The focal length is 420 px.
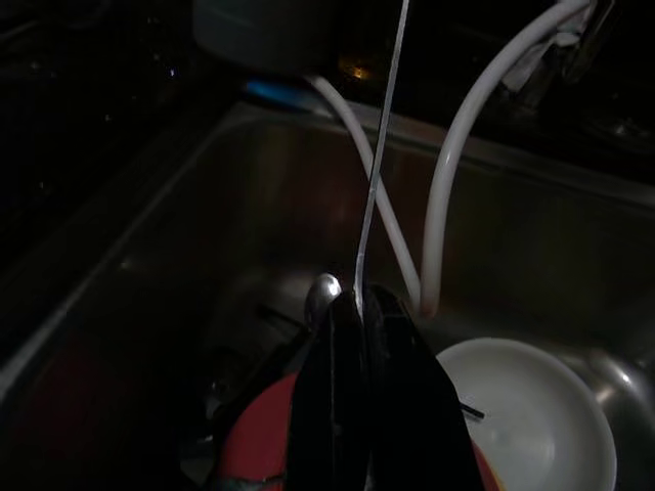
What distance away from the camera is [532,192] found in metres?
0.335

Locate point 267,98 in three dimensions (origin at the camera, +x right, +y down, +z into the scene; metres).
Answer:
(-0.046, -0.109, 0.325)

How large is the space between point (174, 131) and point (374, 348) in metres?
0.227

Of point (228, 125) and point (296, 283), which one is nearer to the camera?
point (228, 125)

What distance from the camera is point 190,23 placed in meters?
0.354

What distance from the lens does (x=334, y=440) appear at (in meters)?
0.063

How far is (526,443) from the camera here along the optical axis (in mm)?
311

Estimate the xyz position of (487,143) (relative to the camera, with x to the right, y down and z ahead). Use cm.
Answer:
(13.5, -7.8, 34.2)

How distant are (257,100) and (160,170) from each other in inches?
4.58

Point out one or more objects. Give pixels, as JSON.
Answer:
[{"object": "thin silver utensil handle", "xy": [379, 163]}]

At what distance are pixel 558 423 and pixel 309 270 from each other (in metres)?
0.244

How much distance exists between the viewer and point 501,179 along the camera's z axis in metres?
0.332

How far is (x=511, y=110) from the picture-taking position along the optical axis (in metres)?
0.367

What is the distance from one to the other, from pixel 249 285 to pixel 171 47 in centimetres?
21.4

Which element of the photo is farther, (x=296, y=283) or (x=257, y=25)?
(x=296, y=283)

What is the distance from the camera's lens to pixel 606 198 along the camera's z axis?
0.334m

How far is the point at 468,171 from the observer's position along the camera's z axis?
0.332 m

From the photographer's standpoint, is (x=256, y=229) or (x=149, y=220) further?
(x=256, y=229)
